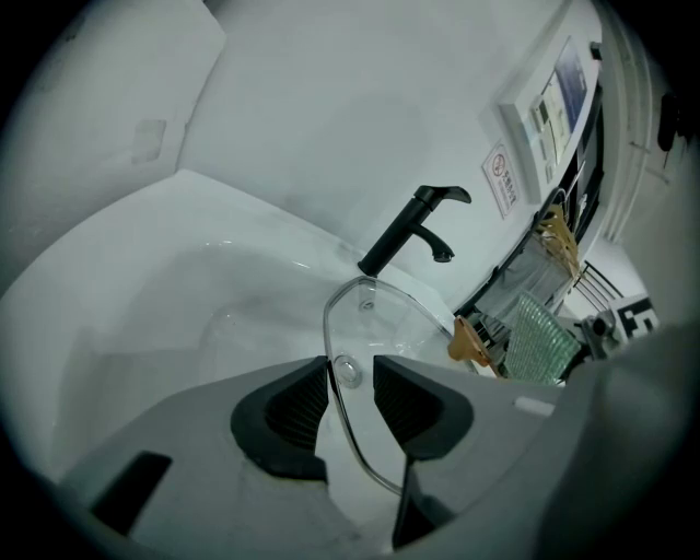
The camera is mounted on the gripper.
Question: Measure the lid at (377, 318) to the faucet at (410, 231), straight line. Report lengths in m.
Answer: 0.172 m

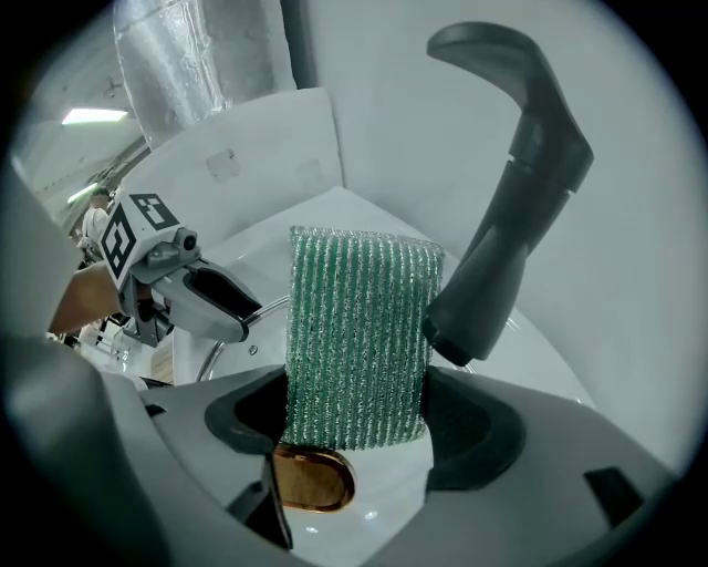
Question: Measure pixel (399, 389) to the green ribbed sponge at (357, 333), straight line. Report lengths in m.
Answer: 0.036 m

